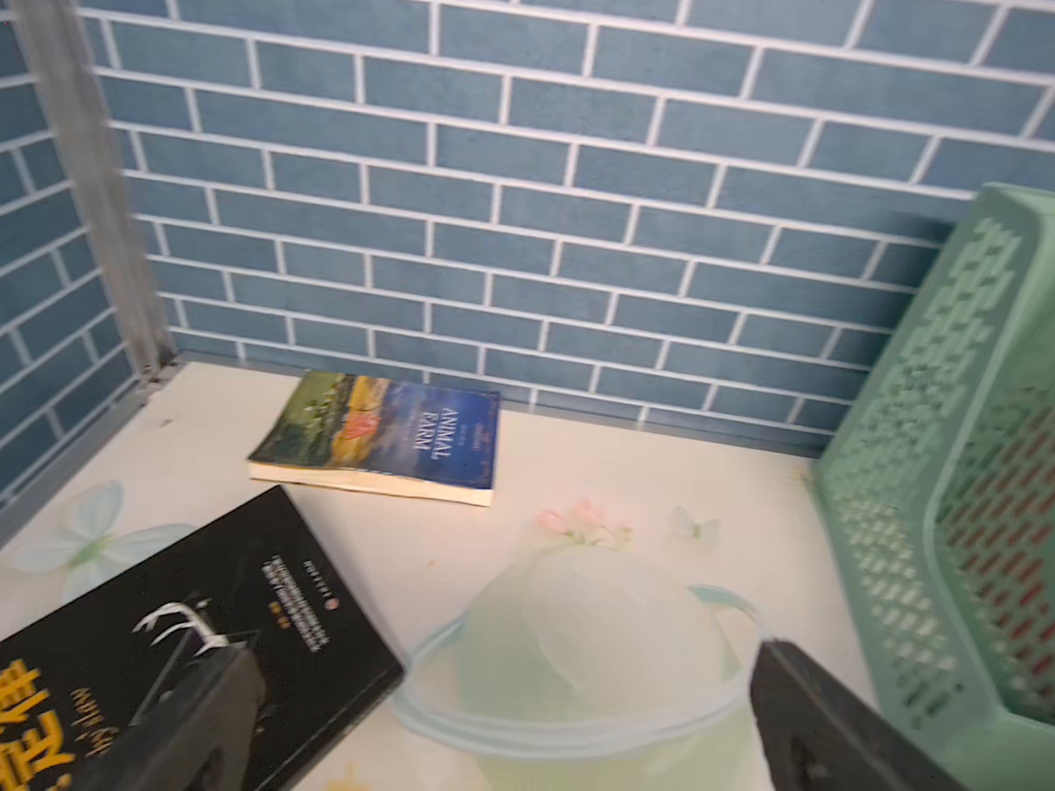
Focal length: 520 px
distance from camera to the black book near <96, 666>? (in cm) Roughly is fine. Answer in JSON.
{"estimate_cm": 28}
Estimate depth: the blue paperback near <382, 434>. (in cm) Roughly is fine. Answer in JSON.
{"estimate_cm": 49}
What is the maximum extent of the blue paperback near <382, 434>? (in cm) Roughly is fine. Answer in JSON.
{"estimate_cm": 21}
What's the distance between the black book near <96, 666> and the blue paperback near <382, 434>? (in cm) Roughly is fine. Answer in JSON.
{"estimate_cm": 25}
